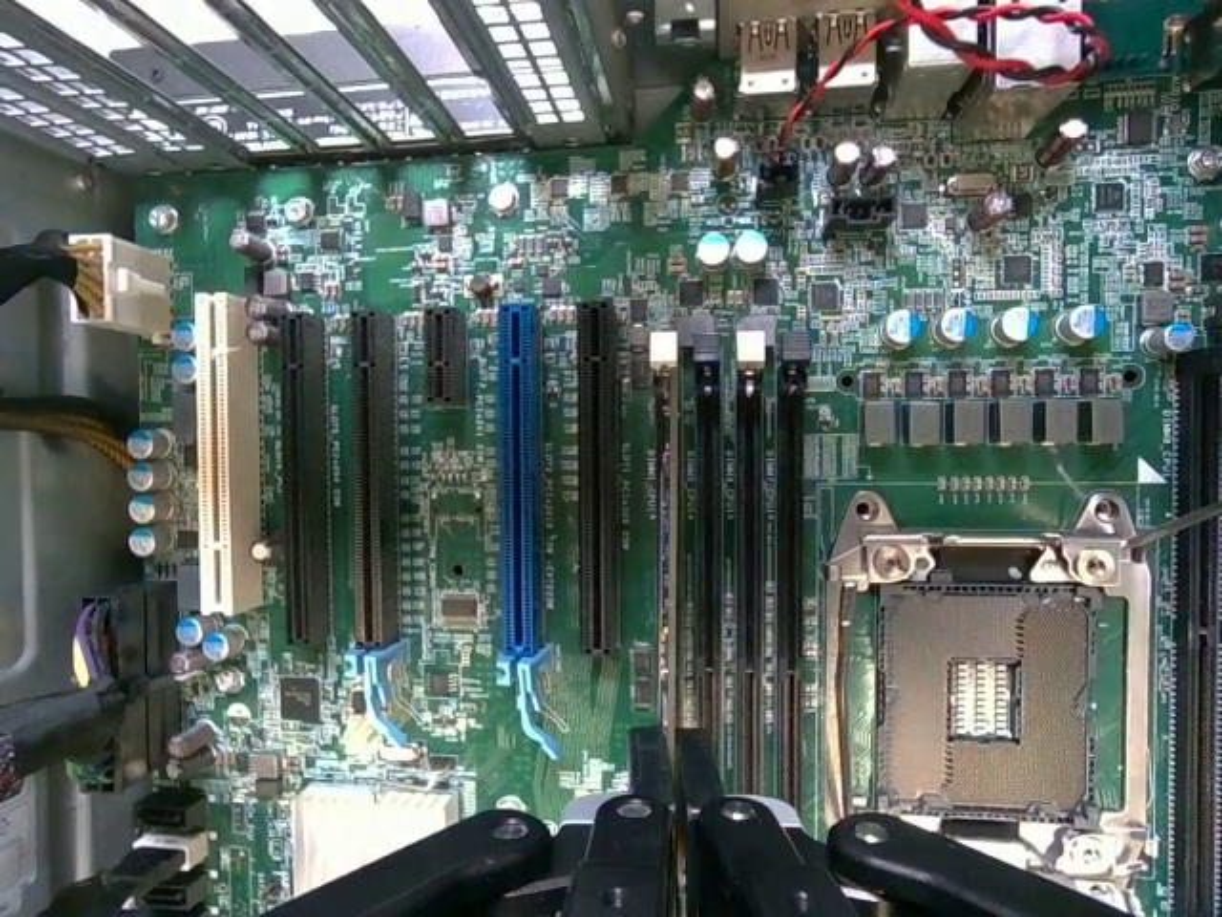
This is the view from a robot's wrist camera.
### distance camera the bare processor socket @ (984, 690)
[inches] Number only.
7.3

